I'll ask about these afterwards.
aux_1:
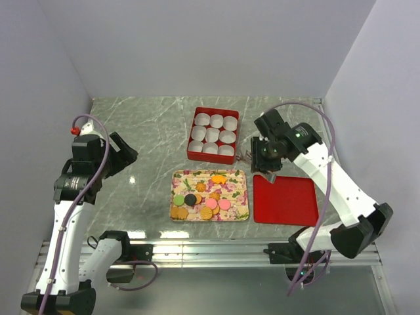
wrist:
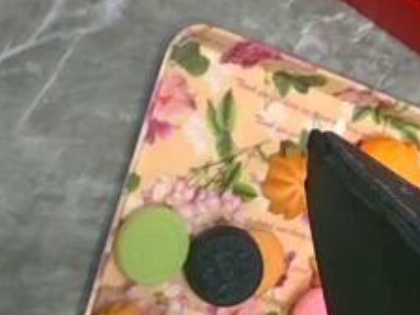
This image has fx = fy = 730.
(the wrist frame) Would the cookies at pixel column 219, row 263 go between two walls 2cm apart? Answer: No
